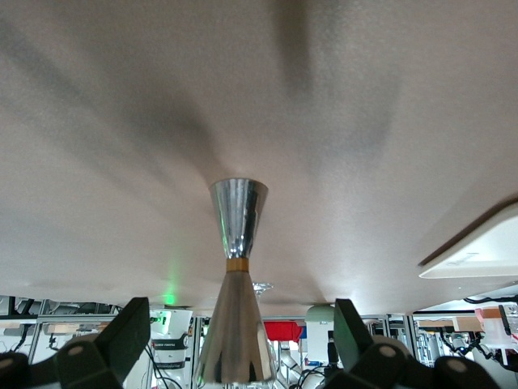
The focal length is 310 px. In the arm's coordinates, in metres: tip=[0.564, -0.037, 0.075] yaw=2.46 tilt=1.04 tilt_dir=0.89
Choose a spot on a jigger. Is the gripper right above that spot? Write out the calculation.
Jigger: at (235, 316)
Spot straight below the gripper: (241, 316)
Gap right in the picture ≈ -0.004 m
Gap up in the picture ≈ -0.007 m
Picture right, in the arm's axes = (cos(yaw), sin(yaw)) = (cos(2.46), sin(2.46)) = (-0.777, 0.630)
Picture up, in the arm's axes = (-sin(yaw), cos(yaw)) = (-0.630, -0.777)
Move = gap right × picture right + gap up × picture up = -0.004 × (-0.777, 0.630) + (-0.007) × (-0.630, -0.777) = (0.008, 0.003) m
Target = tip + move = (0.564, -0.037) + (0.008, 0.003) = (0.572, -0.034) m
Length of the move = √(0.008² + 0.003²) = 0.009 m
Lined up (within 0.02 m)? 0.009 < 0.02, so yes
